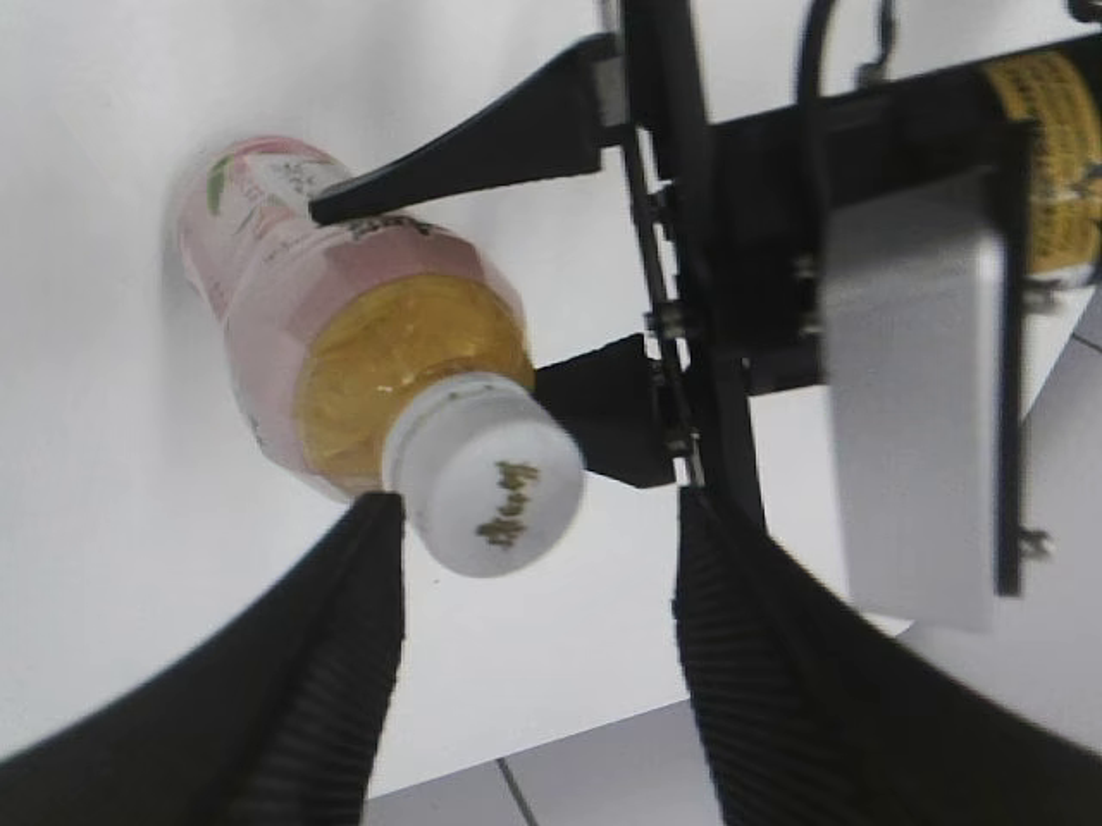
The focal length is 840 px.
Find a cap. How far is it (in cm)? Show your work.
Position in the image: (488, 474)
Edge pixels: (411, 402), (550, 546)
Size in pixels = sqrt((550 - 411)**2 + (546 - 402)**2) = 200 px
True size ~ 3.7 cm
Distance from the camera = focal length * true size / size in pixels = 840 * 3.7 / 200 = 15.5 cm
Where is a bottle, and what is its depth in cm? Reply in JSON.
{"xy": [376, 348], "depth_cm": 17.3}
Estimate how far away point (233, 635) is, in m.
0.08
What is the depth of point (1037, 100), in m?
0.15
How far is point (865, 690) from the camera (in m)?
0.07
